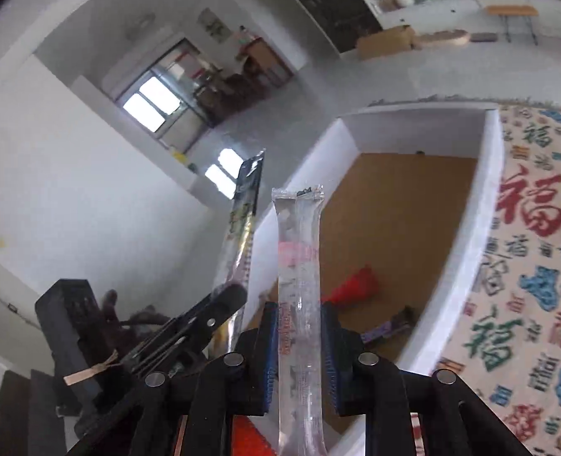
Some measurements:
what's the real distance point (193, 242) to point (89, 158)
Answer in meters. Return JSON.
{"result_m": 1.12}

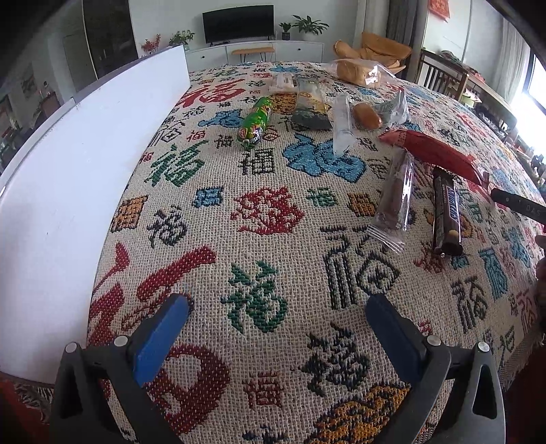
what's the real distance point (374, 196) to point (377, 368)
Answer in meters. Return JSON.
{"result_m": 0.12}

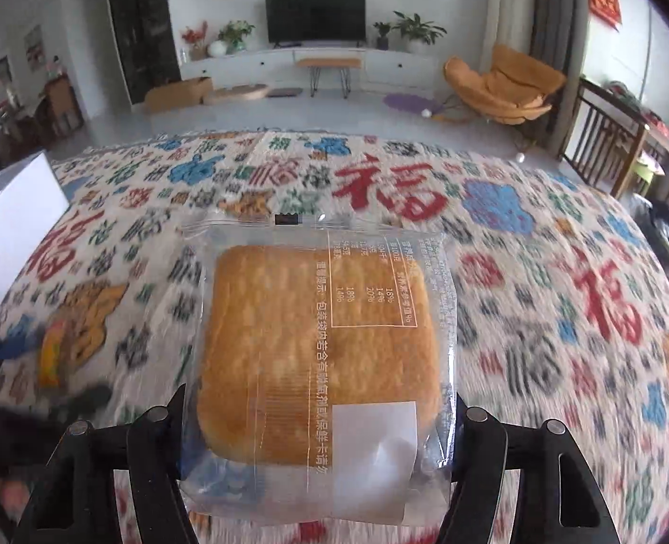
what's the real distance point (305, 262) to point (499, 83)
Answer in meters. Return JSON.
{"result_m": 2.13}

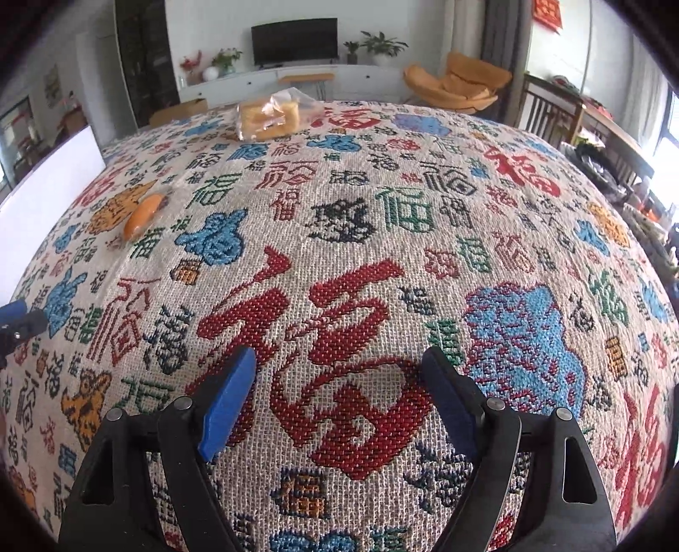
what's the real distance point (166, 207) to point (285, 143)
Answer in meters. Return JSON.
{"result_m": 0.15}

